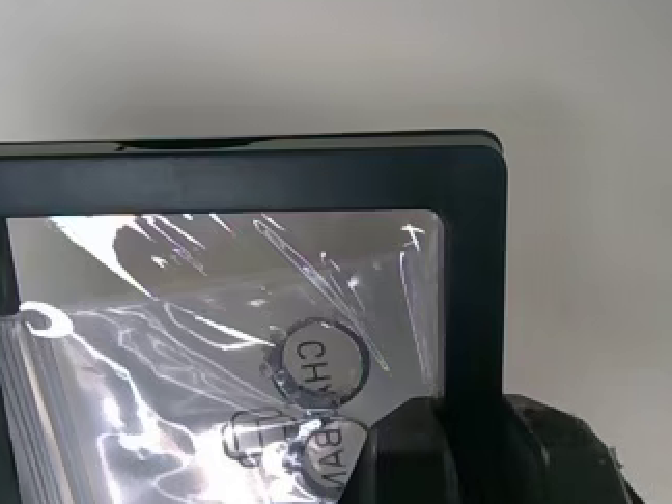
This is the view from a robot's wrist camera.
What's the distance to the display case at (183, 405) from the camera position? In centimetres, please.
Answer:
10.5 cm
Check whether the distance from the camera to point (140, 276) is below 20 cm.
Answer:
yes
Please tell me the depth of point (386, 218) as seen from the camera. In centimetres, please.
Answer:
10.0 cm
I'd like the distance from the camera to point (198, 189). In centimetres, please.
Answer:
9.0 cm
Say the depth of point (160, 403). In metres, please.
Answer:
0.105 m
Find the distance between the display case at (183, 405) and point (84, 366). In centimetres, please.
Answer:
1.3 cm
